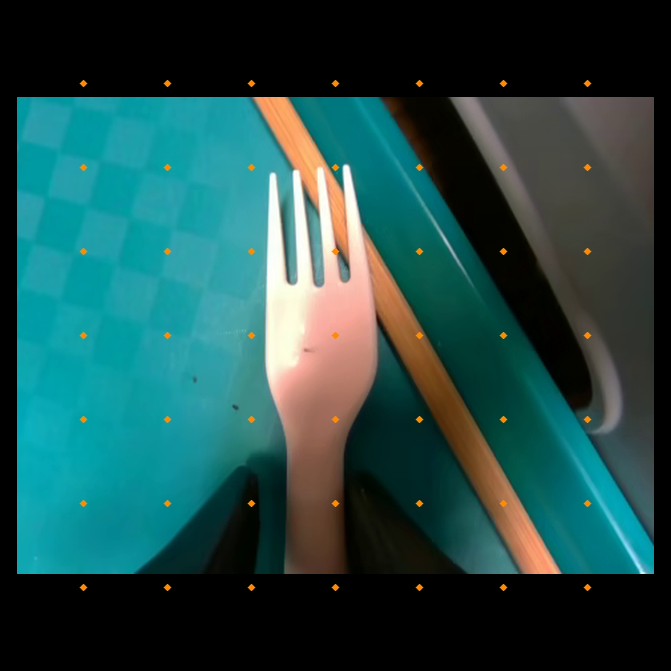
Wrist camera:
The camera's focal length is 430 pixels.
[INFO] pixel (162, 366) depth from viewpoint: 10.5 cm
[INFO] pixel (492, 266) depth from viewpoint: 8.9 cm
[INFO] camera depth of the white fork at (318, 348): 9.4 cm
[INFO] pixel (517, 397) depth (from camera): 8.9 cm
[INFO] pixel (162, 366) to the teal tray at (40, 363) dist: 3.5 cm
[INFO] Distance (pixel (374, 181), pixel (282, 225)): 2.4 cm
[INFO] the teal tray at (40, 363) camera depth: 10.8 cm
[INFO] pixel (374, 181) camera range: 9.5 cm
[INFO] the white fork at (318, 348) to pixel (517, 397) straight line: 4.2 cm
